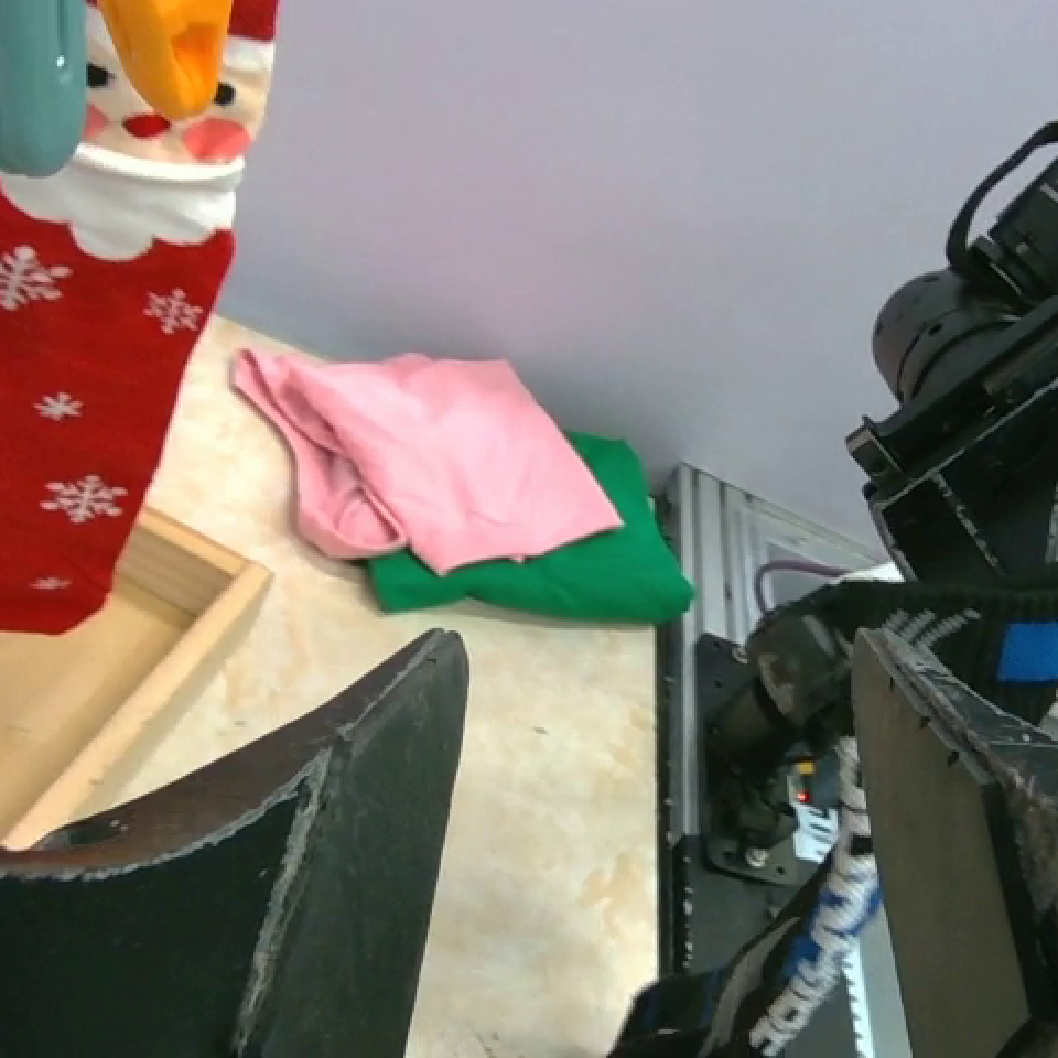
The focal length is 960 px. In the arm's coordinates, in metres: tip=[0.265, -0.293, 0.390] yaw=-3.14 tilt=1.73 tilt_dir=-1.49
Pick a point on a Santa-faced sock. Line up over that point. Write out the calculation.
Santa-faced sock: at (40, 281)
Where the gripper would land: below the picture
Gap right in the picture ~ -0.153 m
Gap up in the picture ~ 0.144 m
Picture right, in the arm's axes = (cos(yaw), sin(yaw)) = (cos(-3.14), sin(-3.14)) = (-1.000, -0.002)
Picture up, in the arm's axes = (-sin(yaw), cos(yaw)) = (0.002, -1.000)
Move = gap right * picture right + gap up * picture up = -0.153 * (-1.000, -0.002) + 0.144 * (0.002, -1.000) = (0.153, -0.144) m
New position = tip + move = (0.265, -0.293) + (0.153, -0.144) = (0.418, -0.437) m
Distance to move = sqrt(0.153**2 + (-0.144)**2) = 0.210 m
Lined up before the move (within 0.02 m)? 0.210 >= 0.02, so no
